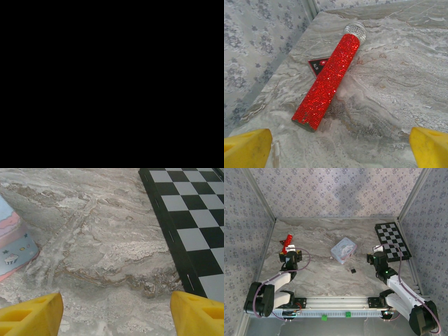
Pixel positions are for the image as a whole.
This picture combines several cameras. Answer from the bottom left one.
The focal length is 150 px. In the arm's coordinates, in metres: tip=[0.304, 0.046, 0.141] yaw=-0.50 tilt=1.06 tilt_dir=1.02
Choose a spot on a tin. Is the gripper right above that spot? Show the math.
Tin: at (7, 248)
Going straight down, the gripper lands at: (108, 326)
Offset right in the image ≈ -0.125 m
Offset up in the image ≈ 0.076 m
Image right, in the arm's axes = (cos(yaw), sin(yaw)) = (cos(-0.50), sin(-0.50)) = (0.878, -0.479)
Image up, in the arm's axes = (-sin(yaw), cos(yaw)) = (0.479, 0.878)
Move = offset right * image right + offset up * image up = -0.125 * (0.878, -0.479) + 0.076 * (0.479, 0.878) = (-0.073, 0.127) m
Goal = tip + move = (0.304, 0.046) + (-0.073, 0.127) = (0.231, 0.173) m
Distance to move = sqrt((-0.073)^2 + 0.127^2) = 0.146 m
Lined up (within 0.02 m)? 0.146 >= 0.02, so no
